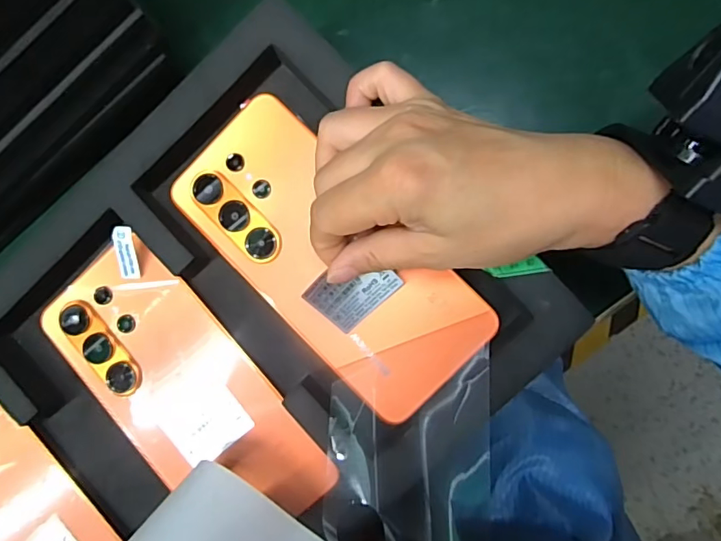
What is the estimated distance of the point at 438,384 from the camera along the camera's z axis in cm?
25.0

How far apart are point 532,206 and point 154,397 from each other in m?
0.206

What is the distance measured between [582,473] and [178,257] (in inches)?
13.68

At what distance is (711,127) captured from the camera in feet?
0.547

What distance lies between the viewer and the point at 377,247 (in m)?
0.221

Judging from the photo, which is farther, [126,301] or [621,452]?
[621,452]

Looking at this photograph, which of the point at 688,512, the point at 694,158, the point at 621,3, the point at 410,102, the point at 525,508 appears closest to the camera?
the point at 694,158

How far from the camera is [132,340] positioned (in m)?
0.260

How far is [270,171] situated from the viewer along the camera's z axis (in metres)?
0.257

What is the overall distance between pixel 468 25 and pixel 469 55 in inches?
0.72

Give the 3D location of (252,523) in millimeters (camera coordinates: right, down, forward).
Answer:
(-49, 113, 224)

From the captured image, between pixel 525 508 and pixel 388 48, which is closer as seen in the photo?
pixel 388 48

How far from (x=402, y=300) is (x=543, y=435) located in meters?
0.235

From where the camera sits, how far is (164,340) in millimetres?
260

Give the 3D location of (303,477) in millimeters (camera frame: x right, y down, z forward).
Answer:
(-30, 105, 256)

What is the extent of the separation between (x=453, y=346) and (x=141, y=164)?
0.180 metres

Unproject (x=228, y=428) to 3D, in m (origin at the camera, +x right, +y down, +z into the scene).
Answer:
(-0.069, 0.082, 0.257)

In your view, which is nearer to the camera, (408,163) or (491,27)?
(408,163)

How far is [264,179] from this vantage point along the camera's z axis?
25.7 cm

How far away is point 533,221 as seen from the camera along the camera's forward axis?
19.3 centimetres

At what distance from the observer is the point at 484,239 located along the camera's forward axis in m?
0.197

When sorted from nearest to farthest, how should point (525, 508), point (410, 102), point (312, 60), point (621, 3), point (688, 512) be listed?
point (410, 102) → point (312, 60) → point (621, 3) → point (525, 508) → point (688, 512)

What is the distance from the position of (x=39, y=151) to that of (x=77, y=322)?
0.100m
